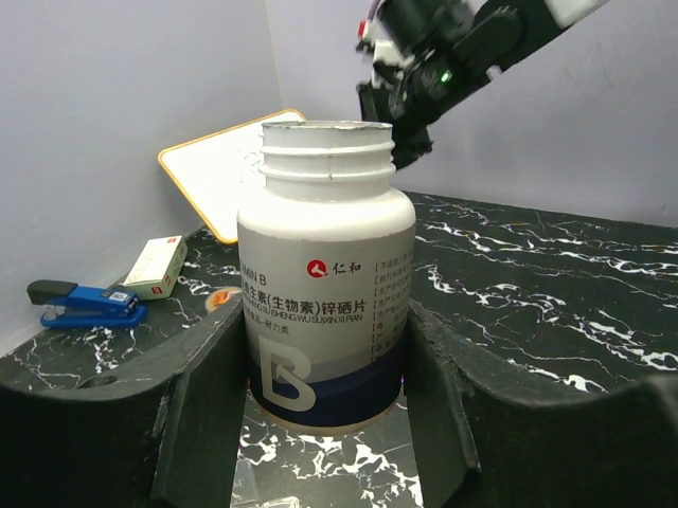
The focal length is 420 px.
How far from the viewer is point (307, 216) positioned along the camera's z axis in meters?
0.10

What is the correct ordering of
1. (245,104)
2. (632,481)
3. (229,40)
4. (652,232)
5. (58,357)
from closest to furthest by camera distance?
(632,481) < (58,357) < (652,232) < (229,40) < (245,104)

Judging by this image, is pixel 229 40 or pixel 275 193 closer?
pixel 275 193

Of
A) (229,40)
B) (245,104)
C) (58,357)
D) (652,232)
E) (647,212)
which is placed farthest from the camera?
(245,104)

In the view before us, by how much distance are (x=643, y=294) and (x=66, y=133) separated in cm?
75.4

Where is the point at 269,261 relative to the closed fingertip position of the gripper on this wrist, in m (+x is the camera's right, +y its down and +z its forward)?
(-0.013, -0.018, -0.046)

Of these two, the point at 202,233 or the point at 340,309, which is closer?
the point at 340,309

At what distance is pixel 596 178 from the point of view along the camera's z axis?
62.6 centimetres

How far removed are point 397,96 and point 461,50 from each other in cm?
9.8

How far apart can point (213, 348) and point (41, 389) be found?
48.2 centimetres

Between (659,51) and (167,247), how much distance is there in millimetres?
709

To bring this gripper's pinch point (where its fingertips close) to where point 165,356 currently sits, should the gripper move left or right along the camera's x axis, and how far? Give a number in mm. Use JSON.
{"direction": "left", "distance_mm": 35}

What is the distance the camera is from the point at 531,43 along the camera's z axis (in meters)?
0.34

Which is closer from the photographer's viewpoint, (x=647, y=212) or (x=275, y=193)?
(x=275, y=193)

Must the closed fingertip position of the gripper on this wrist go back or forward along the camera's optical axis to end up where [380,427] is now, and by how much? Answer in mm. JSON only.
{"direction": "forward", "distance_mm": 219}

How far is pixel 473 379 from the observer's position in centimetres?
7.7

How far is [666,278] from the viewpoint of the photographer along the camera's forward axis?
1.584ft

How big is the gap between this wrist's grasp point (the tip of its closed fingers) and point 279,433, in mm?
271

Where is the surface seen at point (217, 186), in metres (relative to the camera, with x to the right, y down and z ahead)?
(-0.185, -0.114, 0.677)

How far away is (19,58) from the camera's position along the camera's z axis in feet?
1.65

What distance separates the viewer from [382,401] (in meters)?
0.12

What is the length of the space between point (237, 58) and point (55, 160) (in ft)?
1.24

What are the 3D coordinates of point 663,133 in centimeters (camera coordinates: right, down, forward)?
(45.0, -16.6, 55.6)

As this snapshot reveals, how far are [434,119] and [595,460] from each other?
44.3cm

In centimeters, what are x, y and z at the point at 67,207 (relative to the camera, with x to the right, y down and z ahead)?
(-37.4, -6.9, 58.3)

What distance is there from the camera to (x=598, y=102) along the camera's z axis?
1.893 feet

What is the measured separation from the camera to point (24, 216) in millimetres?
540
